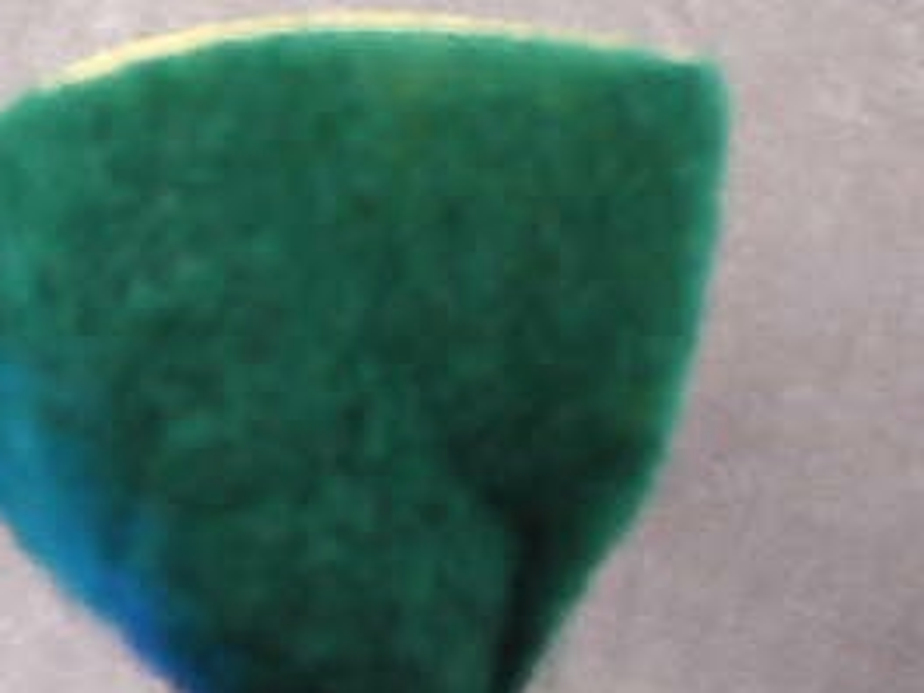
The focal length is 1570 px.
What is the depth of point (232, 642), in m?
0.092
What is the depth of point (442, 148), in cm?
9.5
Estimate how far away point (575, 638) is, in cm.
36.4
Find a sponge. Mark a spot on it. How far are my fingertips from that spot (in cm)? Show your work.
Where the fingertips would meet: pixel (362, 664), depth ≈ 13.4 cm
Sponge: pixel (292, 320), depth ≈ 9.2 cm
Ahead = object depth - fingertip depth = 9.2 - 13.4 = -4.2 cm
Right of the fingertips ≈ -0.4 cm
Down from the fingertips ≈ -2.8 cm
Straight-line distance = √(ahead² + right² + down²) = √((-4.2)² + (-0.4)² + (-2.8)²) = 5.1 cm
